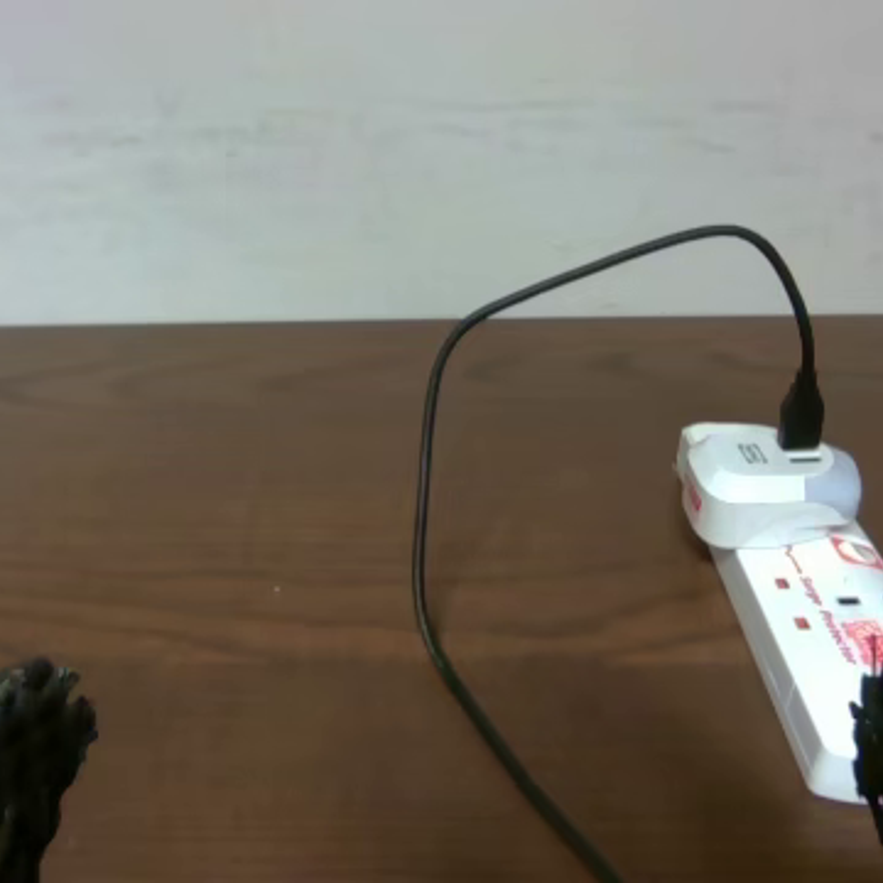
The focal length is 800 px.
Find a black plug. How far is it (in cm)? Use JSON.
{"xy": [800, 415], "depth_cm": 33.7}
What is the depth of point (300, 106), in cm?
54.0
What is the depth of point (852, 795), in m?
0.26
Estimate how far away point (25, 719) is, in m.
0.08
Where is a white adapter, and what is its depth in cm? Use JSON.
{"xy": [822, 604], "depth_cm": 30.0}
